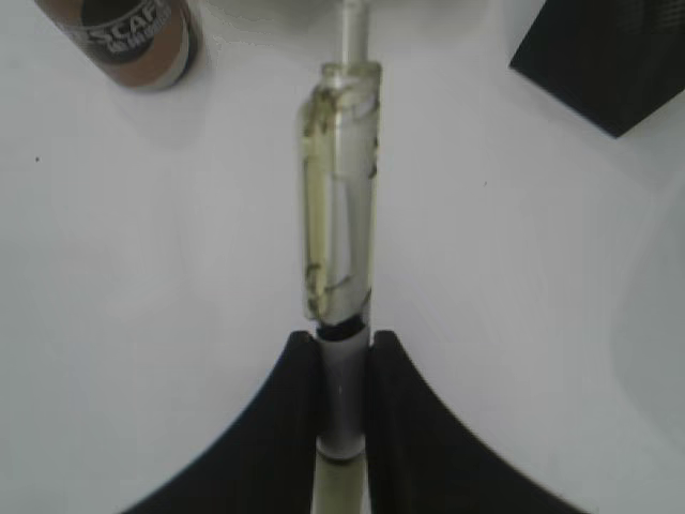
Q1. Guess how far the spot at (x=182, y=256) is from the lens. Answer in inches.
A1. The camera is 11.1 inches from the spot at (x=182, y=256).

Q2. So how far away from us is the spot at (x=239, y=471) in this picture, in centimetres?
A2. Maybe 6.8 centimetres.

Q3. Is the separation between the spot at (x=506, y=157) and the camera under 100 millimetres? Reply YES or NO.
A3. NO.

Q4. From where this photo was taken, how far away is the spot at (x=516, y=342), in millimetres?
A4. Approximately 269 millimetres.

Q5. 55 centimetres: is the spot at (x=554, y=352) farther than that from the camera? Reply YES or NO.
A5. NO.

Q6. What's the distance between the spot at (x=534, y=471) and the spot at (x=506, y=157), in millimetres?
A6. Just about 160 millimetres.

